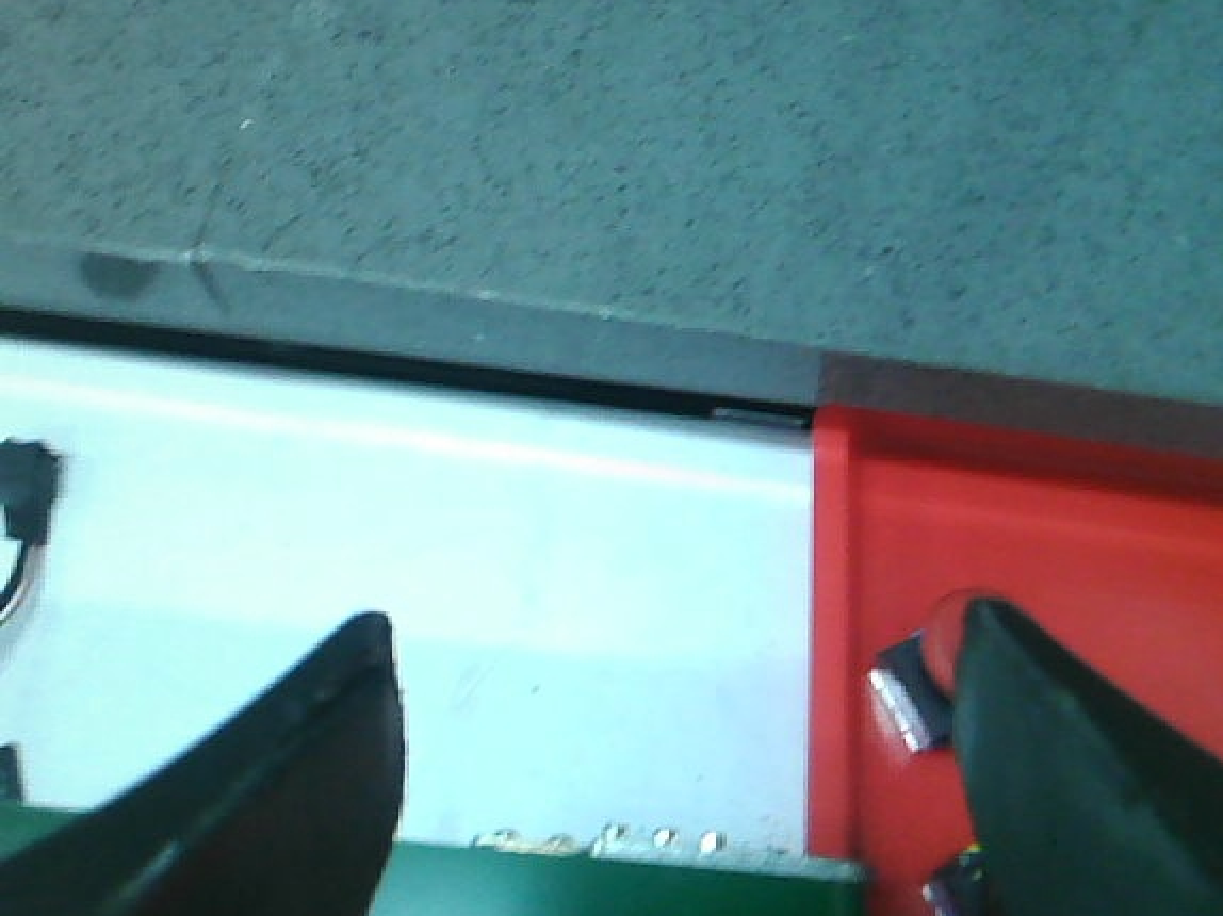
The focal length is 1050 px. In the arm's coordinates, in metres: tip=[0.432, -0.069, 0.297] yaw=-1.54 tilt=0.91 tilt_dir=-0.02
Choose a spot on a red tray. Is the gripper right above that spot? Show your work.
Red tray: at (1162, 563)
Going straight down, the gripper lands at: (653, 903)
Error right in the picture ~ 0.204 m
Error up in the picture ~ 0.129 m
Picture right, in the arm's axes = (cos(yaw), sin(yaw)) = (cos(-1.54), sin(-1.54)) = (0.031, -1.000)
Picture up, in the arm's axes = (-sin(yaw), cos(yaw)) = (1.000, 0.031)
Move = error right * picture right + error up * picture up = 0.204 * (0.031, -1.000) + 0.129 * (1.000, 0.031) = (0.135, -0.200) m
New position = tip + move = (0.432, -0.069) + (0.135, -0.200) = (0.567, -0.269) m
Length of the move = sqrt(0.135**2 + (-0.200)**2) = 0.241 m
Lined up (within 0.02 m)? 0.241 >= 0.02, so no
